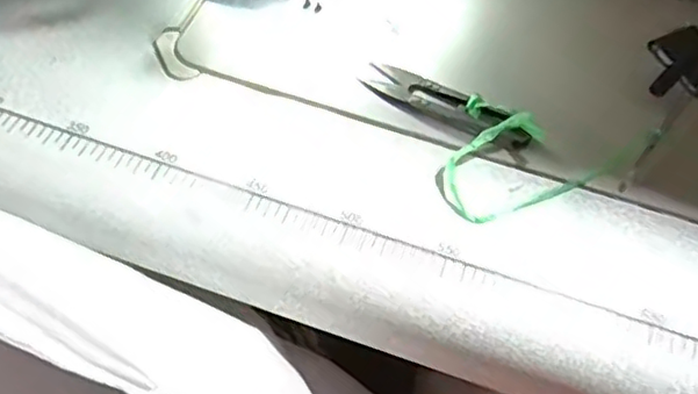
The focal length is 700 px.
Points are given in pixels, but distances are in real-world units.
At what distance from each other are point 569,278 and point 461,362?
65 mm

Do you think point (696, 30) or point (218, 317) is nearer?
point (218, 317)

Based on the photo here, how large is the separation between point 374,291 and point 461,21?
19.0cm

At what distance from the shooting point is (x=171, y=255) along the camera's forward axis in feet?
1.12

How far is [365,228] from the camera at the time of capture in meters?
0.34

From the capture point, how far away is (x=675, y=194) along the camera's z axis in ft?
1.19

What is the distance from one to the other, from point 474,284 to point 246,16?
0.697 feet

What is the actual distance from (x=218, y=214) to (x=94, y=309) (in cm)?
8.6

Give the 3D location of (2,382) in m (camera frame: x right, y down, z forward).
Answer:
(-0.225, 0.121, 0.456)

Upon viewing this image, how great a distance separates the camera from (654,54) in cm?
40.9

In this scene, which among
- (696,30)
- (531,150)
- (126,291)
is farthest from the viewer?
(696,30)

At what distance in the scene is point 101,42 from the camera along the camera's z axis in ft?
1.30

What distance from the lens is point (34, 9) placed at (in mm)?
406

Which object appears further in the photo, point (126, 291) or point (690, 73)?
point (690, 73)

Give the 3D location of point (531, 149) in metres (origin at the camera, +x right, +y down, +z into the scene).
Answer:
(0.097, -0.025, 0.371)

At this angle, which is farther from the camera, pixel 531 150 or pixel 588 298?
pixel 531 150

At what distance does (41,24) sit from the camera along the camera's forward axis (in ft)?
1.32

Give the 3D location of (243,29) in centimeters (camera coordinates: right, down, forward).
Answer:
(-6.2, -9.8, 41.3)

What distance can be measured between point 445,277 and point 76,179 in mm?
188

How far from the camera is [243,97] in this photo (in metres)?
0.39

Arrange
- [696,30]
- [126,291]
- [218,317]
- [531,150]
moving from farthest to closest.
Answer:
[696,30], [531,150], [218,317], [126,291]

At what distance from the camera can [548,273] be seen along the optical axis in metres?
0.33

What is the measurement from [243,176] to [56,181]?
92 mm
